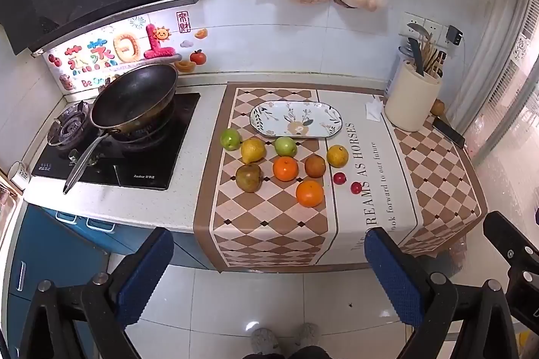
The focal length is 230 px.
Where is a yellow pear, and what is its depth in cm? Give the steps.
Location: (253, 150)
Edges: (240, 152), (265, 147)
Apparent size = √((265 − 240)² + (152 − 147)²) = 25 px
Real size ≈ 6.3 cm
Depth = focal length × real size ÷ apparent size = 230 × 6.3 ÷ 25 = 58.0 cm
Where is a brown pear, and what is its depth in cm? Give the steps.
Location: (249, 177)
Edges: (248, 164), (248, 192)
Apparent size = 192 − 164 = 28 px
Real size ≈ 6.5 cm
Depth = focal length × real size ÷ apparent size = 230 × 6.5 ÷ 28 = 53.4 cm
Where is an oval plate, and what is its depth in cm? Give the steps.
Location: (295, 119)
Edges: (249, 118), (342, 120)
Apparent size = √((342 − 249)² + (120 − 118)²) = 93 px
Real size ≈ 28.0 cm
Depth = focal length × real size ÷ apparent size = 230 × 28.0 ÷ 93 = 69.2 cm
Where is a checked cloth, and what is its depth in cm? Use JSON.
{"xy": [266, 237], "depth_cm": 50.8}
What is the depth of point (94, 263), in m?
0.943
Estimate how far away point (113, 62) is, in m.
0.729
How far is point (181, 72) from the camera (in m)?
0.801
